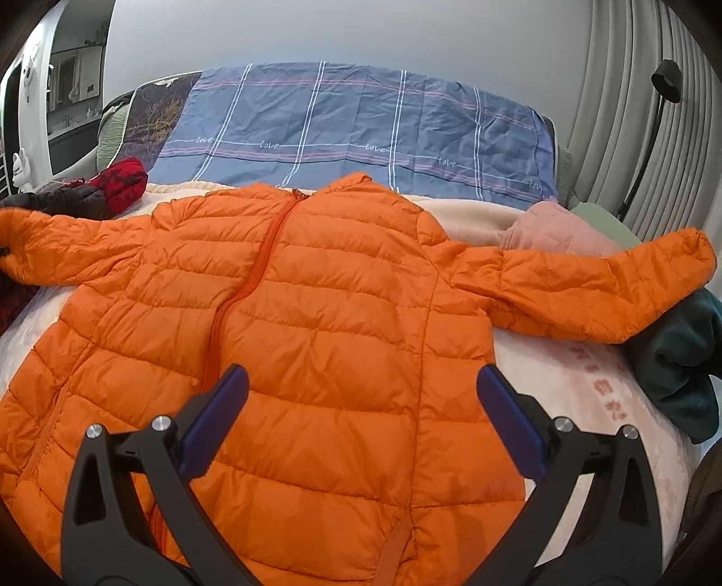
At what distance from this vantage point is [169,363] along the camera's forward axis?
16.7cm

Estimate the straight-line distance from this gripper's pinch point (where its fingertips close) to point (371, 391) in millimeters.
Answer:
44

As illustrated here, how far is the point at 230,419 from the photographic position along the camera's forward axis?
87 mm

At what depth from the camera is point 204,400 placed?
0.253 ft

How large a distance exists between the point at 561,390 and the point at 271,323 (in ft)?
0.88

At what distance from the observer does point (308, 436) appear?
0.14 m

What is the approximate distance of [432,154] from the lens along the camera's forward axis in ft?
2.82

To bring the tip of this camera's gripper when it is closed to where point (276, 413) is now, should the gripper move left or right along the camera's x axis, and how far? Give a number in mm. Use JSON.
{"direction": "left", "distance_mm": 53}

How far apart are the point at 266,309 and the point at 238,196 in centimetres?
24.3

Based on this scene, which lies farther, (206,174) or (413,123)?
(413,123)

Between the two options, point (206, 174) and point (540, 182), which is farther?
point (540, 182)

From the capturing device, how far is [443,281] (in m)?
0.28

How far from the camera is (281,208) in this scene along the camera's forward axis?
342 millimetres

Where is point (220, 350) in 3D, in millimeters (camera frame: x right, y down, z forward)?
(-102, 45, 180)

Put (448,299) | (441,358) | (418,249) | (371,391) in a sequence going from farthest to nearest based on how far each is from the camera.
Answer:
(418,249), (448,299), (441,358), (371,391)

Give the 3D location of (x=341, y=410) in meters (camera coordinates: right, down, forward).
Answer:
(-0.012, 0.074, 0.155)

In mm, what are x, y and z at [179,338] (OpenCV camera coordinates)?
(-142, 39, 180)

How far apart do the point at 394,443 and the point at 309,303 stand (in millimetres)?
128

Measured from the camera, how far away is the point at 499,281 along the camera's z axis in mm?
279

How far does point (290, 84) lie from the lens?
81.0 cm

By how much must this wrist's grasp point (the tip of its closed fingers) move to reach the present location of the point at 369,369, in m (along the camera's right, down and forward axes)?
(0.003, 0.016, 0.045)

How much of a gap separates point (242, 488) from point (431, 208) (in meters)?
0.56

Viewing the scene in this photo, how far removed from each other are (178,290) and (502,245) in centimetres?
46.1

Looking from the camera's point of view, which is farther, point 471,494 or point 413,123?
point 413,123

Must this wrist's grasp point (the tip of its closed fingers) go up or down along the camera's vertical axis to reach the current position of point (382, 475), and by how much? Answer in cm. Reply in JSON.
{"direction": "down", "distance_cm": 6.2}

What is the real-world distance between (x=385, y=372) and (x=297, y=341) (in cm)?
6.5

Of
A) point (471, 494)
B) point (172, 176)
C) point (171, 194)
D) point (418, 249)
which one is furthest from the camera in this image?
point (172, 176)
